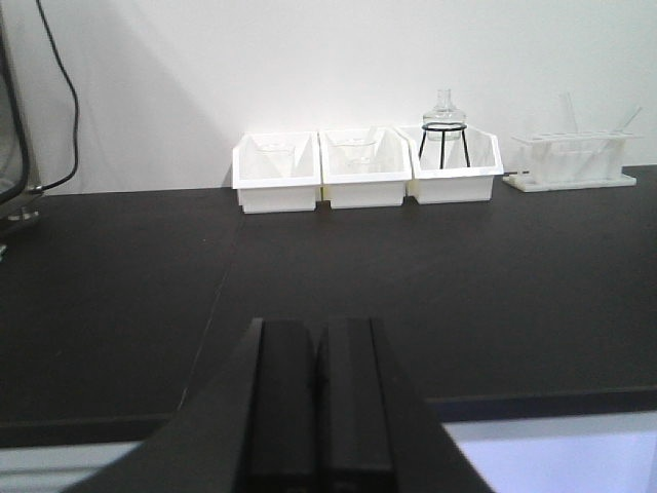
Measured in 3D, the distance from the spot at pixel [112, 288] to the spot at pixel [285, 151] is 507 mm.
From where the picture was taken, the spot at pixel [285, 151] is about 1039 mm away.
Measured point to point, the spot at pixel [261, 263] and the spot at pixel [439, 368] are 307 mm apart.
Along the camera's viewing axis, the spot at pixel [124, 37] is 990 mm out.
